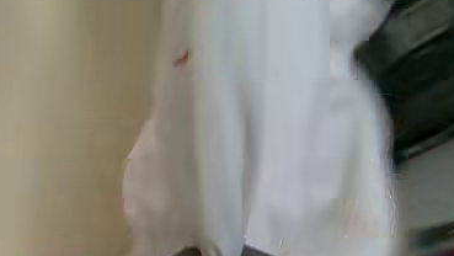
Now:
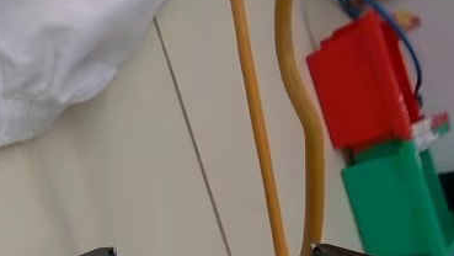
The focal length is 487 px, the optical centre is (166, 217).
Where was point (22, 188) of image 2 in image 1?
out of view
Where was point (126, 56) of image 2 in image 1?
out of view
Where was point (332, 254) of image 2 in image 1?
on the gripper
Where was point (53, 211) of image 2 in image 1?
out of view
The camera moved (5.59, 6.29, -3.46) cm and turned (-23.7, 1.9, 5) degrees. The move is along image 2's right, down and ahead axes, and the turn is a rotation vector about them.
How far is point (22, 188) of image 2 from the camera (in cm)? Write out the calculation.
Match in image 1: out of view, so can't triangulate
Depth ≈ 24.1 cm
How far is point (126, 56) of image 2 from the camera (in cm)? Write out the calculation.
Match in image 1: out of view, so can't triangulate
Depth ≈ 29.9 cm
